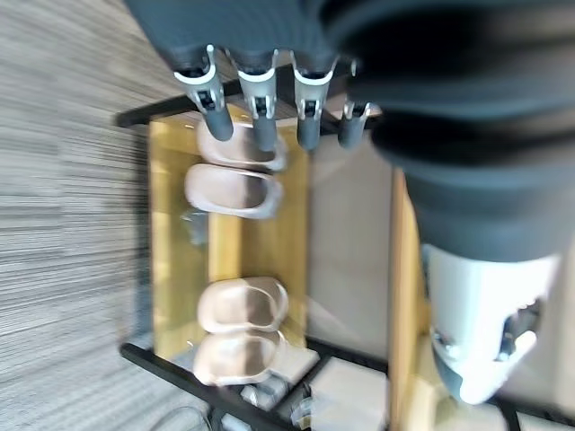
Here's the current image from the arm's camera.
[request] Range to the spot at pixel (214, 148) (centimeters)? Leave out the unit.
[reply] 48.6
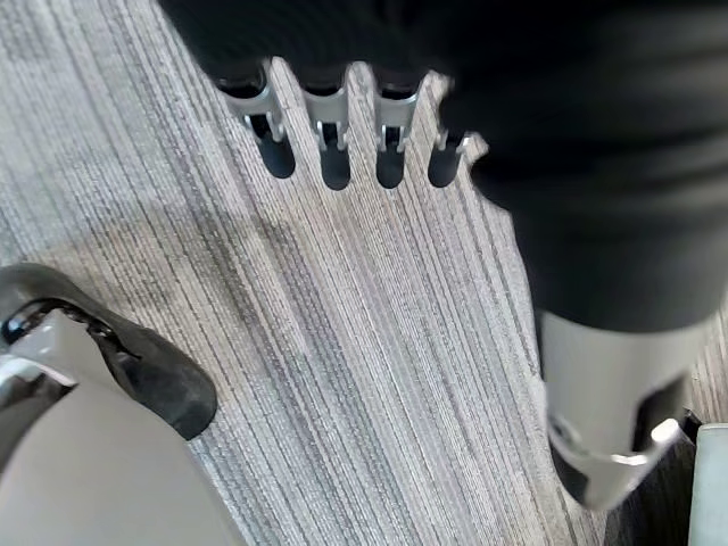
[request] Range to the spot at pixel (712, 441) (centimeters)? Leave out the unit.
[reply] 60.4
